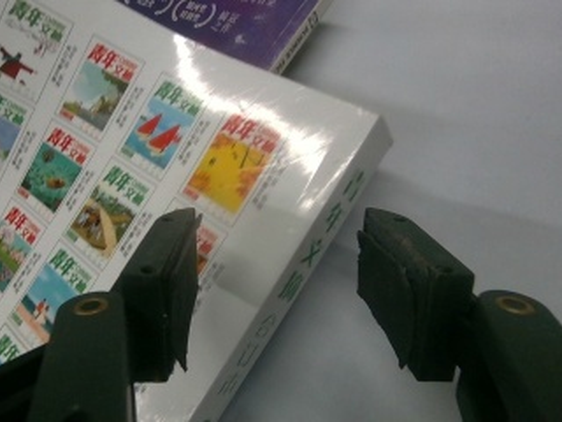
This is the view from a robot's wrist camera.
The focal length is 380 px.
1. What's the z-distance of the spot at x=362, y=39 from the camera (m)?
0.162
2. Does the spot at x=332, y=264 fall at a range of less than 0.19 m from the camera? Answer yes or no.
yes
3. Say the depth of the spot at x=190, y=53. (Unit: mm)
113
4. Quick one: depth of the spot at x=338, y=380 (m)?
0.120
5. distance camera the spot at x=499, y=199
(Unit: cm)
12.2
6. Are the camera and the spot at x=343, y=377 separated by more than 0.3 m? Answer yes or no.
no
